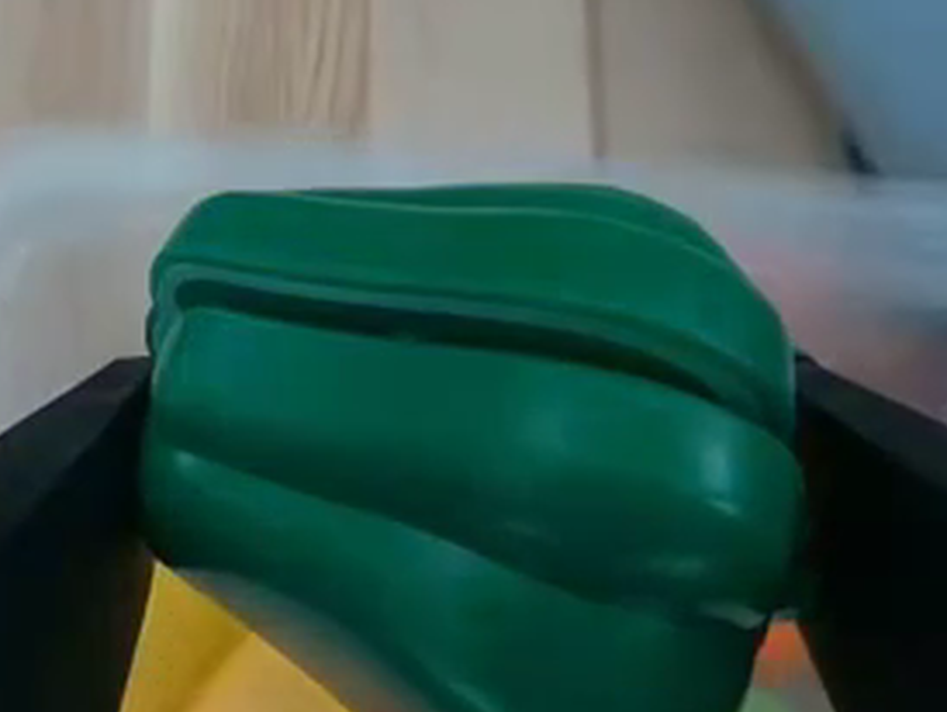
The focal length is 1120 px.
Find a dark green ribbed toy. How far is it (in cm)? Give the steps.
Pixel: (471, 468)
Endpoints: (146, 501), (800, 501)
Span in pixels = 800 - 146 = 654 px
True span ≈ 4.9 cm
Distance from the camera = focal length × true span / span in pixels = 1120 × 4.9 / 654 = 8.4 cm
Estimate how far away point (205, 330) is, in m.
0.09
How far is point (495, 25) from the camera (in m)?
0.23
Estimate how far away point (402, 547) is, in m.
0.08
